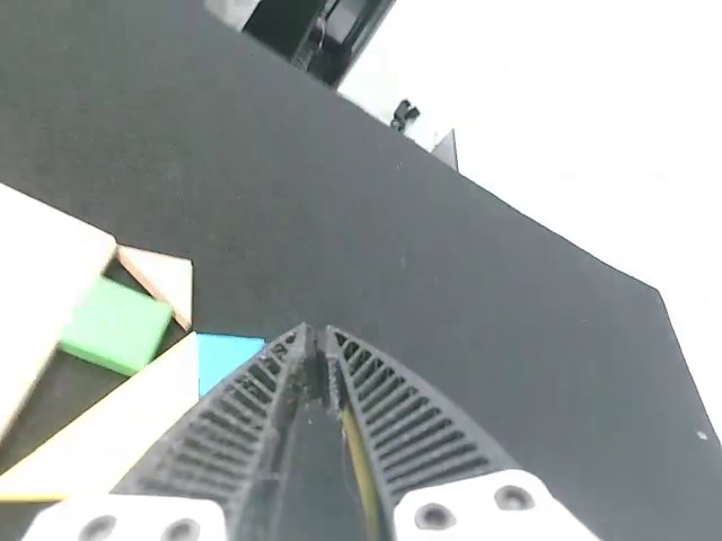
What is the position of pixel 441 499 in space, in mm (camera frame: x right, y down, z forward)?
(13, 35, 75)

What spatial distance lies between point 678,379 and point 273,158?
43.2 cm

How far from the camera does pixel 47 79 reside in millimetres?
287

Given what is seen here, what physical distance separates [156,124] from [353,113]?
0.615ft

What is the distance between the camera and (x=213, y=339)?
240 mm

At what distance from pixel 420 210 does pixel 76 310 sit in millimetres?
271

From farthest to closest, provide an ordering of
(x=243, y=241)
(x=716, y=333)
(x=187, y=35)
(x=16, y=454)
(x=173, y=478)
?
(x=716, y=333)
(x=187, y=35)
(x=243, y=241)
(x=16, y=454)
(x=173, y=478)

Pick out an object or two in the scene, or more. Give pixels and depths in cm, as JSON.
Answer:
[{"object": "small blue triangle", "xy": [227, 353], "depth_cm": 24.0}]

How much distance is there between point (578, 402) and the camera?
383 mm

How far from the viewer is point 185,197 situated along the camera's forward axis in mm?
291

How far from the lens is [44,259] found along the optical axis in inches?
8.82

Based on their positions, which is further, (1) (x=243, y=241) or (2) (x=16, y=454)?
(1) (x=243, y=241)

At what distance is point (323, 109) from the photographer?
0.426 meters

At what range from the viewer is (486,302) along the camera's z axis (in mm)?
392

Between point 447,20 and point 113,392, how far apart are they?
1.161m

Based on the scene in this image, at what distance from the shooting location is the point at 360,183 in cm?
39.3

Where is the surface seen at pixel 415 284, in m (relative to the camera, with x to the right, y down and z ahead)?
(0.043, 0.016, 0.358)

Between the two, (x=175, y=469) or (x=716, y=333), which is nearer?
(x=175, y=469)
